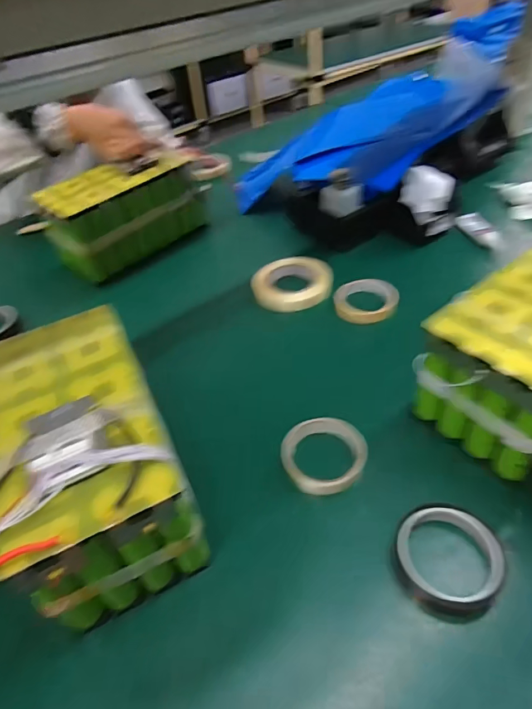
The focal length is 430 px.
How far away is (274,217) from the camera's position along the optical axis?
0.882 m

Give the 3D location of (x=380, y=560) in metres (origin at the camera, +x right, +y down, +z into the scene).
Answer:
(0.115, 0.208, 0.432)

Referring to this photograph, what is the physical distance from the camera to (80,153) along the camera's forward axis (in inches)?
39.77

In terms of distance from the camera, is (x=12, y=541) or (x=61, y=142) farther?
(x=61, y=142)

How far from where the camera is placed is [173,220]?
0.819 m

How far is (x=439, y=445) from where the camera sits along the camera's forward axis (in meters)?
0.493

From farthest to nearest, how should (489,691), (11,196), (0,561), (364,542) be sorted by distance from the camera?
(11,196) → (364,542) → (489,691) → (0,561)

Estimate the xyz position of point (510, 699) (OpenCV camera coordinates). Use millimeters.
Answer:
(198, 279, 347)

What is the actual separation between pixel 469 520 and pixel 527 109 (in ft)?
3.225

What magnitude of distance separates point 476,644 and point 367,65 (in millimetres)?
2309

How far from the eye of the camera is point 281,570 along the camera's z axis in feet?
1.383

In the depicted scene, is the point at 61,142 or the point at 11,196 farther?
the point at 11,196

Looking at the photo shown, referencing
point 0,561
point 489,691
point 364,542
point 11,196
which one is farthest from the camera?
point 11,196

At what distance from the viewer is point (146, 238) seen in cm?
80.9

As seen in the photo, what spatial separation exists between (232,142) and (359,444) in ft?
4.467

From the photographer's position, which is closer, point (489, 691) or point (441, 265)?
point (489, 691)

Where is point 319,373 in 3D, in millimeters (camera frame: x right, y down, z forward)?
(77, 28, 616)

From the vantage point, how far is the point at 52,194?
719mm

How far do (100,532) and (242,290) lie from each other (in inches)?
19.55

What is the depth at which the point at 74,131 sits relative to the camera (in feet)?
2.534

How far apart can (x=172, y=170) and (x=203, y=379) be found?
17.76 inches

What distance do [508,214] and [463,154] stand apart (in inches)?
6.09

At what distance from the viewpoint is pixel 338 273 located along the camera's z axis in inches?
32.09
